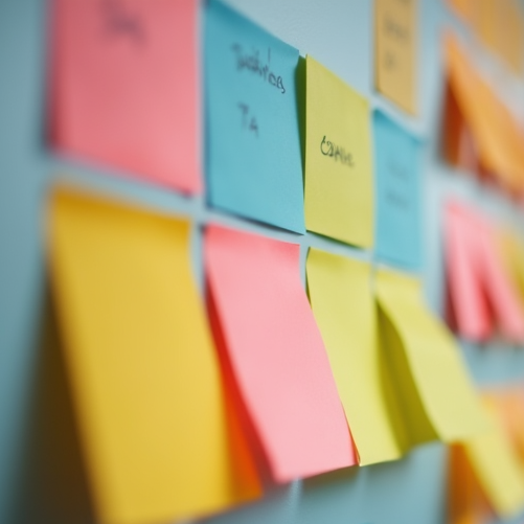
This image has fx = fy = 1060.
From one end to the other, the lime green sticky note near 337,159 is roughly 7 centimeters.
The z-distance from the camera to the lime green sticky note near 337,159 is 41 centimeters.
